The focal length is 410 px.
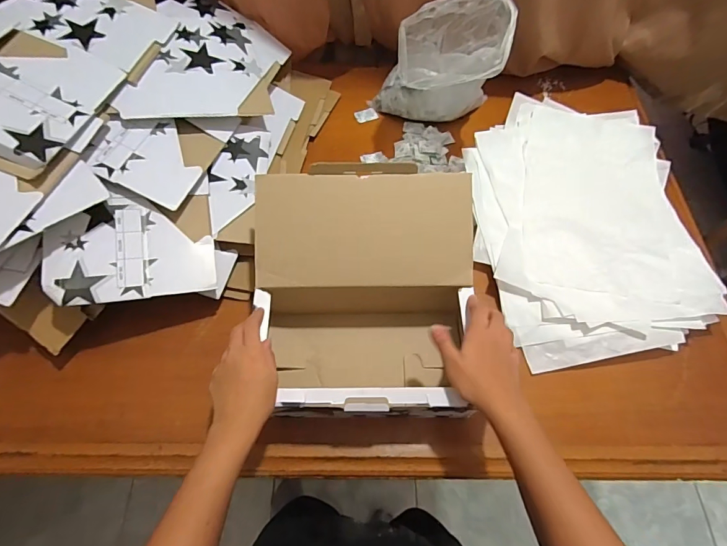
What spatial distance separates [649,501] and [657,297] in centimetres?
91.9

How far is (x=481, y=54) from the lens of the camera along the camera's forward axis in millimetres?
559

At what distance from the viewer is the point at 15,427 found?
1.745ft

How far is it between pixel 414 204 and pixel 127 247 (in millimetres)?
387

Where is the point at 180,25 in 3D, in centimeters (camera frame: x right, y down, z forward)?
(-28.7, -38.9, 63.0)

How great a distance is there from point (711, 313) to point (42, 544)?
1.64 m

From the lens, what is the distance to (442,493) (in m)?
1.18

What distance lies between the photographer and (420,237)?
541 millimetres

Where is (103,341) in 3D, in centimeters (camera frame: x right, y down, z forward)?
(-37.5, 9.8, 59.0)

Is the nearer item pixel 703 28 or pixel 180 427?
pixel 180 427

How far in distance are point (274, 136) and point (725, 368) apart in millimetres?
768

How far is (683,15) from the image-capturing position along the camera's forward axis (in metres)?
0.71

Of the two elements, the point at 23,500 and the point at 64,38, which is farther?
the point at 23,500

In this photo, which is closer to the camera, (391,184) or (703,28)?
(391,184)

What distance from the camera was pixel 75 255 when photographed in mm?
523

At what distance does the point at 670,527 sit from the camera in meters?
1.16

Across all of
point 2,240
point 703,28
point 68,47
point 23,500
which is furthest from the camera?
point 23,500

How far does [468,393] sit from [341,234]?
0.25m

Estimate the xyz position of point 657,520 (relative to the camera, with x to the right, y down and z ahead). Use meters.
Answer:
(0.807, 0.679, 1.166)

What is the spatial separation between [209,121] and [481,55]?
0.41 meters

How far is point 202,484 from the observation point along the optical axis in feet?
1.23

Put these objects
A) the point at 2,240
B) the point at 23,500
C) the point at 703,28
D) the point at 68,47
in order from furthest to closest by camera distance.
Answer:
1. the point at 23,500
2. the point at 703,28
3. the point at 68,47
4. the point at 2,240

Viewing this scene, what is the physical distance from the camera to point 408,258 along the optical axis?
0.55 m
